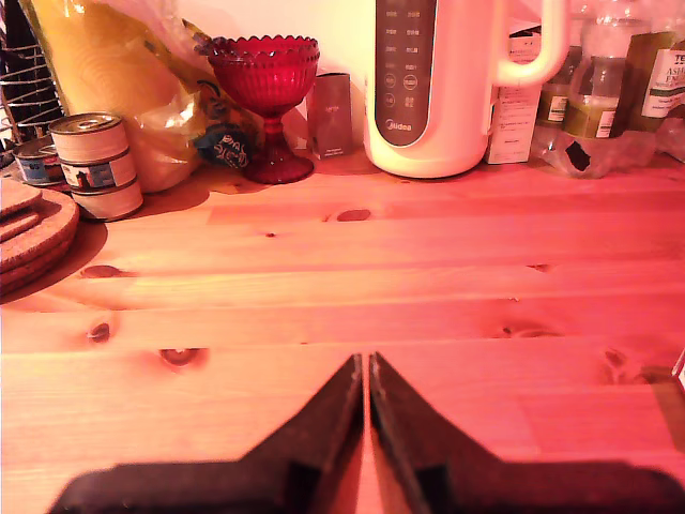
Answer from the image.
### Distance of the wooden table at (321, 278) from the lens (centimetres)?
Around 41.7 cm

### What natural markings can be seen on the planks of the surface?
The planks show wood grain with dark knots scattered across them.

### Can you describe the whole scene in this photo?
A wooden surface lit with a warm reddish glow stretches out in front of a dark two-fingered gripper. Along the back stand various kitchen items, including stacked cans, a yellow bag, a red glass dish on a stem, a pale appliance and some bottles. The middle of the surface is clear.

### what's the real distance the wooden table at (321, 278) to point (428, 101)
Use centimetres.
Around 25.4 cm

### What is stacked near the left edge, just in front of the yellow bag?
Small round cans

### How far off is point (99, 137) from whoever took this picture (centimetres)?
Around 47.0 cm

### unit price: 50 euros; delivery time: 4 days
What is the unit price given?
The unit price is 50 euros.

